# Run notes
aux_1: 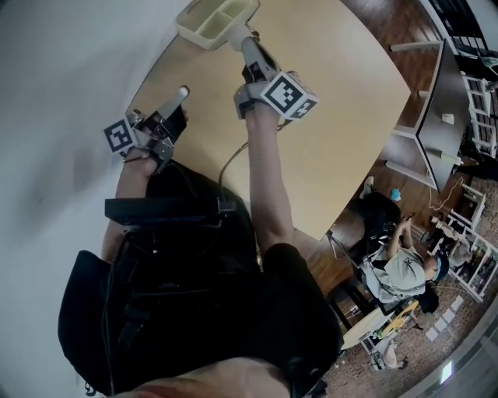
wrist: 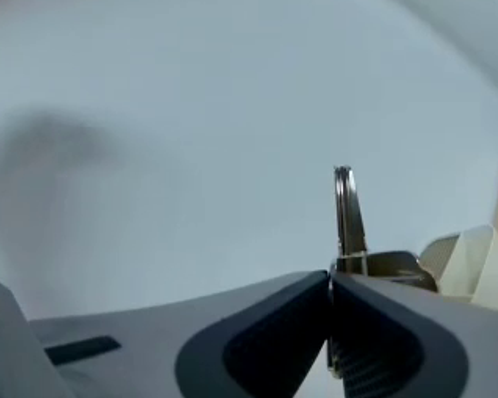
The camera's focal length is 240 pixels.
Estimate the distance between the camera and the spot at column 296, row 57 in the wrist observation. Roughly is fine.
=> 0.42 meters
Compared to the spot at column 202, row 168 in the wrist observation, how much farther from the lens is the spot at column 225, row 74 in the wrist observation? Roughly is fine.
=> 0.06 meters
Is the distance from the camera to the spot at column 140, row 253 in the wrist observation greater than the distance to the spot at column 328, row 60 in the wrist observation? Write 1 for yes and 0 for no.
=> 0
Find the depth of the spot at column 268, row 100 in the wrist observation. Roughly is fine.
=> 0.38 meters
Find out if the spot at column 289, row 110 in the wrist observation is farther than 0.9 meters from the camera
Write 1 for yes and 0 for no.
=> 0
